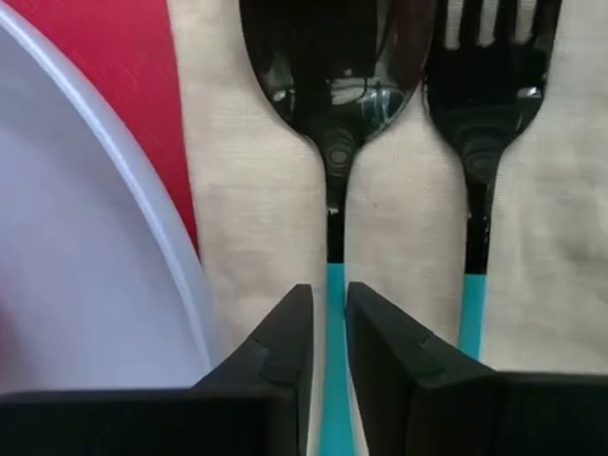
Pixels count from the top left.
Would you say the spoon near x=337, y=76 sits under 20 centimeters away from the camera? Write 1 for yes and 0 for no. Answer: 1
is there a beige napkin here
Write 1 for yes and 0 for no. Answer: 1
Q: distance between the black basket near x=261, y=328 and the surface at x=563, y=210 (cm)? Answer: not in this picture
Find the fork. Give the pixel, then the depth in cm. Answer: x=492, y=89, 9.2 centimeters
